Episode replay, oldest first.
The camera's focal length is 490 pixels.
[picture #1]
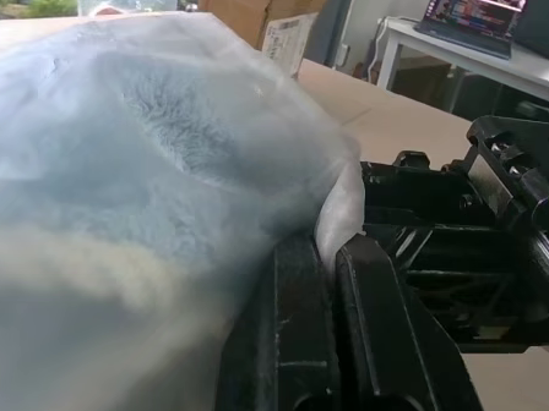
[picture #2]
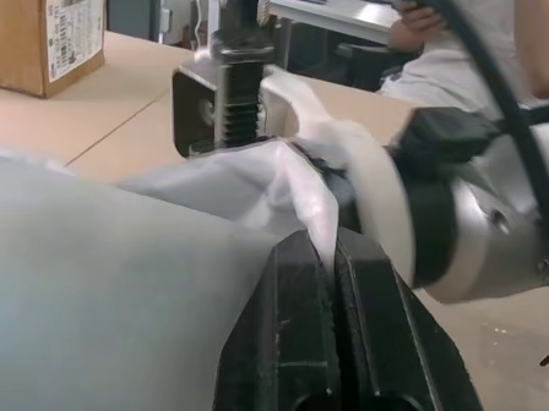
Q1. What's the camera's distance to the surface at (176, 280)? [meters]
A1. Estimated at 0.09m.

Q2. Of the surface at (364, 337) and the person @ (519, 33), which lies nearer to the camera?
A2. The closer one is the surface at (364, 337).

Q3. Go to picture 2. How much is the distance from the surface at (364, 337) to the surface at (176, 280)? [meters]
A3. 0.04m

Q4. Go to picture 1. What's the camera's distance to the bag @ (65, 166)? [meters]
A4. Estimated at 0.08m.

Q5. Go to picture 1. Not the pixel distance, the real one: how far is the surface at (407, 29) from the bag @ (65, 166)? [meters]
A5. Just about 1.02m.

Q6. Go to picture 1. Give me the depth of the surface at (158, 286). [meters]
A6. About 0.08m from the camera.

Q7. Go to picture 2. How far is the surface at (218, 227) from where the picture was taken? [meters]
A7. Its depth is about 0.10m.

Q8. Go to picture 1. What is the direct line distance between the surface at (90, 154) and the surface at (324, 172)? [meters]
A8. Best guess: 0.04m.

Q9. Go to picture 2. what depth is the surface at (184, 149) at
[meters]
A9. Depth: 0.19m.

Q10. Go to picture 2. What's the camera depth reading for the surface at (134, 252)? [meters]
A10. About 0.09m.

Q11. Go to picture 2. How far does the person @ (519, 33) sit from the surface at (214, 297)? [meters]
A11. Around 0.97m.

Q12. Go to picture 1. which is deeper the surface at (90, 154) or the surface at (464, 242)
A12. The surface at (464, 242), by depth.

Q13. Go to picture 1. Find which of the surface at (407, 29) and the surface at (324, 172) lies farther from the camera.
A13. The surface at (407, 29), I'd say.

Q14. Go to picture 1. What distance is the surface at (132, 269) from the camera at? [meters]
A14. Looks like 0.08m.

